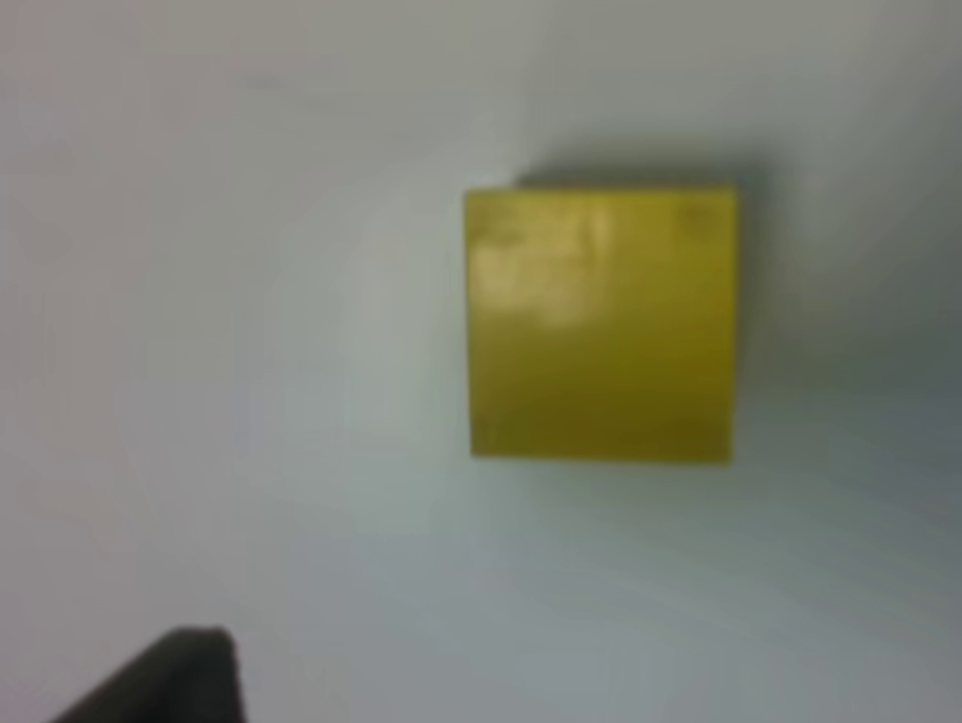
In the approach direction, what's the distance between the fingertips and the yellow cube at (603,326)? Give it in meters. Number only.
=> 0.057
